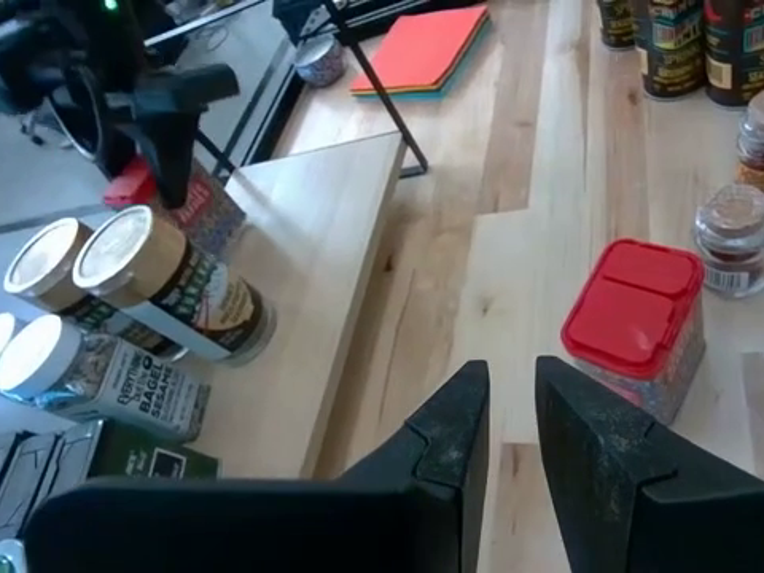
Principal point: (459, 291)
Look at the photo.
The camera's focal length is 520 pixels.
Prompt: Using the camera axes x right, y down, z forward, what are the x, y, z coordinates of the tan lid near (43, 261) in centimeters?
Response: (-25.6, -1.8, 31.5)

